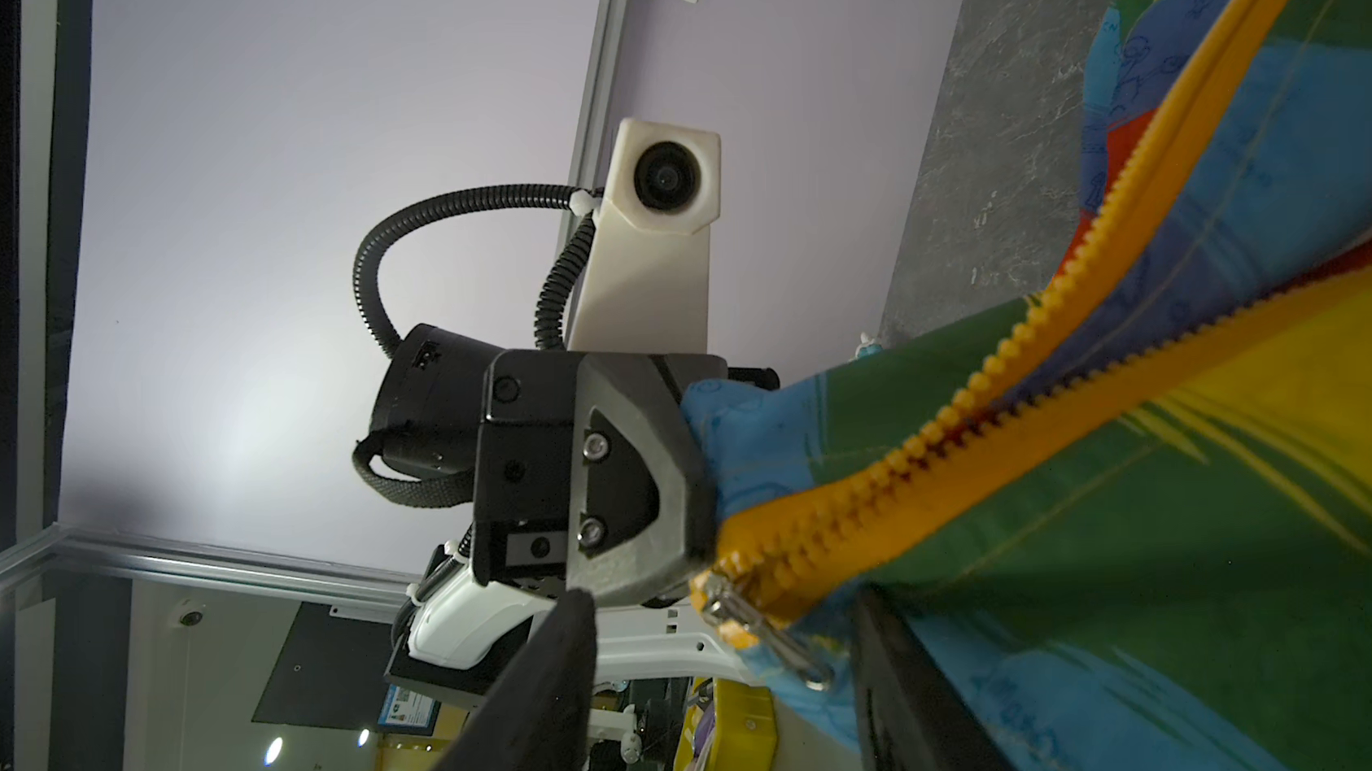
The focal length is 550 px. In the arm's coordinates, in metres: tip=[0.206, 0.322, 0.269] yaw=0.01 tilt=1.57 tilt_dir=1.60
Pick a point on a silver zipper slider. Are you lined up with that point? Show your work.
Silver zipper slider: pixel (716, 589)
Spot straight below the gripper: (714, 619)
Error right in the picture: about 0.007 m
Error up in the picture: about 0.000 m
Picture right, in the arm's axes = (cos(yaw), sin(yaw)) = (cos(0.01), sin(0.01)) = (1.000, 0.010)
Picture up, in the arm's axes = (-sin(yaw), cos(yaw)) = (-0.010, 1.000)
Move = error right * picture right + error up * picture up = 0.007 * (1.000, 0.010) + 0.000 * (-0.010, 1.000) = (0.007, 0.000) m
New position = tip + move = (0.206, 0.322) + (0.007, 0.000) = (0.213, 0.322) m
Distance to move = sqrt(0.007^2 + 0.000^2) = 0.007 m
Lined up (within 0.02 m)? 0.007 < 0.02, so yes
